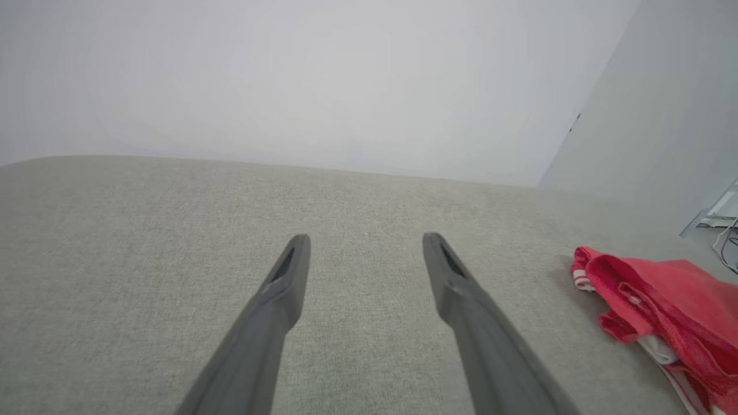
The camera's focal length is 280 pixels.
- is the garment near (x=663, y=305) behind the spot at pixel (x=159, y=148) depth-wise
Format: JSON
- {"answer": false}
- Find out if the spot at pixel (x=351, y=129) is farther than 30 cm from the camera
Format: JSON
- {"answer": true}
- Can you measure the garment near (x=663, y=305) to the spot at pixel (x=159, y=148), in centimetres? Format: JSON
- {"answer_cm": 69.4}
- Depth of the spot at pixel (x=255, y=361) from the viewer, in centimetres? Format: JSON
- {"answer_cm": 6.2}
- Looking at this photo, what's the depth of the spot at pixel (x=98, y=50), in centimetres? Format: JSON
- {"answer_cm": 40.6}
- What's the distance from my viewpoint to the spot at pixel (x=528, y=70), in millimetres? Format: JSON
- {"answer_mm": 589}
